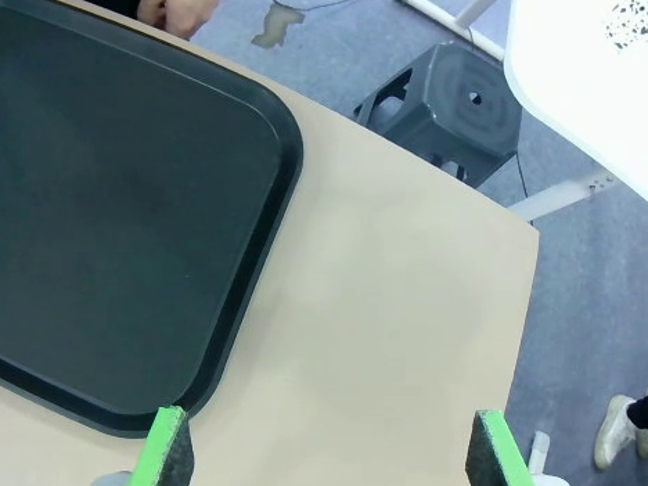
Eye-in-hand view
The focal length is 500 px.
Which would the camera see as farther away: the spot at pixel (54, 391) or the spot at pixel (474, 147)?
Options: the spot at pixel (54, 391) | the spot at pixel (474, 147)

the spot at pixel (474, 147)

Which would the camera see as farther away: the spot at pixel (171, 269) or the spot at pixel (457, 161)?
Options: the spot at pixel (171, 269) | the spot at pixel (457, 161)

the spot at pixel (457, 161)

Which would the camera see as farther away: the spot at pixel (74, 346) or the spot at pixel (215, 195)?
Options: the spot at pixel (74, 346) | the spot at pixel (215, 195)

the spot at pixel (215, 195)

Which would the camera see as farther away: the spot at pixel (447, 308) or the black tray at (63, 193)?
Options: the black tray at (63, 193) | the spot at pixel (447, 308)

the spot at pixel (447, 308)

What is the direct line distance between the spot at pixel (474, 147) and the black tray at (63, 193)?
Options: 176 centimetres | 93 centimetres | 26 centimetres | 49 centimetres

93 centimetres

